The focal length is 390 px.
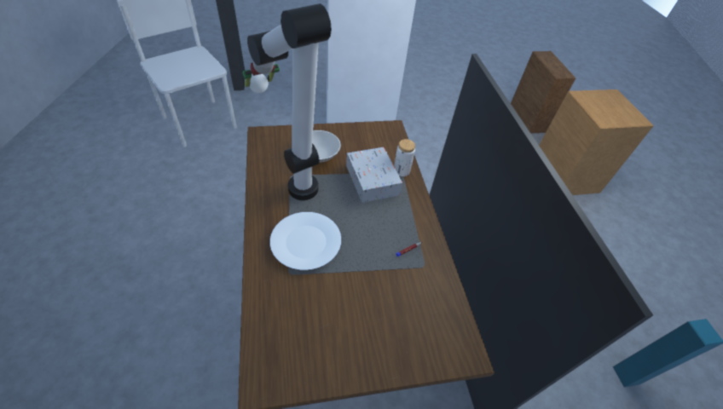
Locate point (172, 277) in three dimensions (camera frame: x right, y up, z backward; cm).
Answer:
(-101.2, -39.0, -210.2)

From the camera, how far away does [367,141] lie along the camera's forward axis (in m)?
1.609

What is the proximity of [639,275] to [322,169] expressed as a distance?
2062 millimetres

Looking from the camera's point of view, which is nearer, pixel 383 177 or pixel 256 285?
pixel 256 285

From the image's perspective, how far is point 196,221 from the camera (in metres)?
2.349

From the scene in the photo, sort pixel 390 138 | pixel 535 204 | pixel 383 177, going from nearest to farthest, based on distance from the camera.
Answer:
pixel 535 204 → pixel 383 177 → pixel 390 138

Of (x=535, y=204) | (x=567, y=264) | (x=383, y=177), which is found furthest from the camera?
(x=383, y=177)

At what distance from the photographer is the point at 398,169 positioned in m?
1.461

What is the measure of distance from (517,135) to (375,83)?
1629 mm

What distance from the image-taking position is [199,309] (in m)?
1.996

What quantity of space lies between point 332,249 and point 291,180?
314 millimetres

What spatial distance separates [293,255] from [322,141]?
538mm

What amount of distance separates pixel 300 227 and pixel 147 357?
45.23 inches

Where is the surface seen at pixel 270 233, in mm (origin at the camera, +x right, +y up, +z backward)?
(-296, -93, -1279)

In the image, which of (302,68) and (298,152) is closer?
(302,68)

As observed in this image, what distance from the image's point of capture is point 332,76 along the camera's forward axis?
8.626 feet

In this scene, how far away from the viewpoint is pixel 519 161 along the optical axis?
1.272 metres

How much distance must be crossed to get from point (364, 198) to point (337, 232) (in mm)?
172

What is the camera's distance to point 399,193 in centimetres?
141.8

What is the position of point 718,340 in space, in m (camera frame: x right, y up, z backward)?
(1.365, -0.520, -1.501)

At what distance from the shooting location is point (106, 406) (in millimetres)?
1684

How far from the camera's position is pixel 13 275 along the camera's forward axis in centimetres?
204.3
